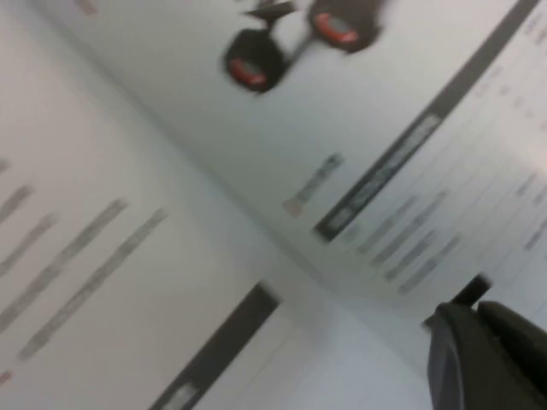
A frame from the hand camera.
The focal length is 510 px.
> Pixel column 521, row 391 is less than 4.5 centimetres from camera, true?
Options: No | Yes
No
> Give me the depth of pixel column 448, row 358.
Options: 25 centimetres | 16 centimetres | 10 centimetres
10 centimetres
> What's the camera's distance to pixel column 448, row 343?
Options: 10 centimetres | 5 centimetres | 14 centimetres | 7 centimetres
10 centimetres
